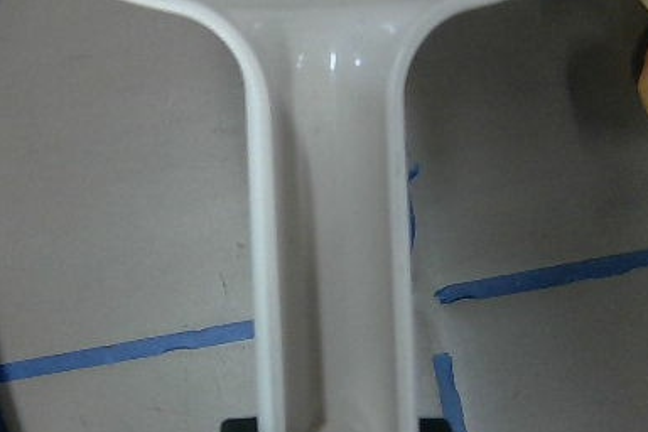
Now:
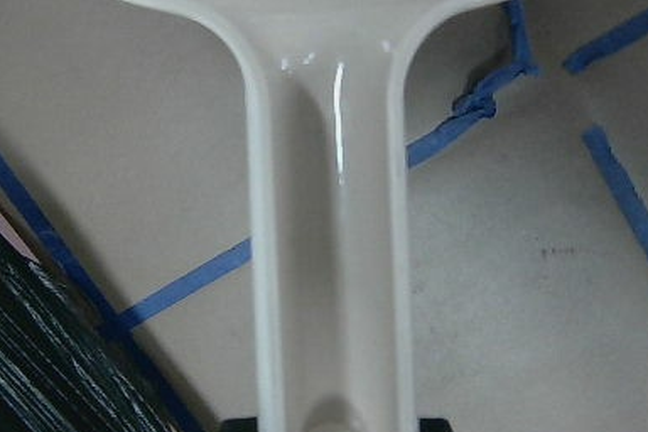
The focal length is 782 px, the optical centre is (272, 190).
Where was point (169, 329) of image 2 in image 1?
[27, 396]
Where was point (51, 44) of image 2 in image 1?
[18, 120]
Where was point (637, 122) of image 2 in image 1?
[480, 361]
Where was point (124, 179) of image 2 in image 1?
[37, 253]
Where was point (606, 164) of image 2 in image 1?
[445, 387]
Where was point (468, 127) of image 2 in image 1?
hidden
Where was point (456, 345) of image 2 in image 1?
out of view
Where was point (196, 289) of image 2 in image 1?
[65, 369]
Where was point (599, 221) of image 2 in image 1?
out of view
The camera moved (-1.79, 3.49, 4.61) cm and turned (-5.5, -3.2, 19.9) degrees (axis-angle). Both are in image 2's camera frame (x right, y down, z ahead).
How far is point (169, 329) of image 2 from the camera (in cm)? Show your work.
Same point in image 1: (27, 396)
Lens distortion: small
Corrected for the turn = (27, 396) rotated by (5.5, 3.2, -19.9) degrees = (147, 377)
Shift in y = 377 - 329 = 48 px
Pixels from centre = 377 - 190 = 187 px
Depth = (focal length × move down - pixels from centre × move ahead) / shift = (782 × 3.49 - 187 × 4.61) / 48 = (2729.18 - 862.07) / 48 = 1867.11 / 48 = 38.9 cm
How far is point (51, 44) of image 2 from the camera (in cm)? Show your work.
Same point in image 1: (18, 120)
Lens distortion: small
Corrected for the turn = (18, 120) rotated by (5.5, 3.2, -19.9) degrees = (42, 130)
Shift in y = 130 - 44 = 86 px
Pixels from centre = 130 - 190 = -60 px
Depth = (focal length × move down - pixels from centre × move ahead) / shift = (782 × 3.49 - (-60) × 4.61) / 86 = (2729.18 - (-276.6)) / 86 = 3005.78 / 86 = 35.0 cm
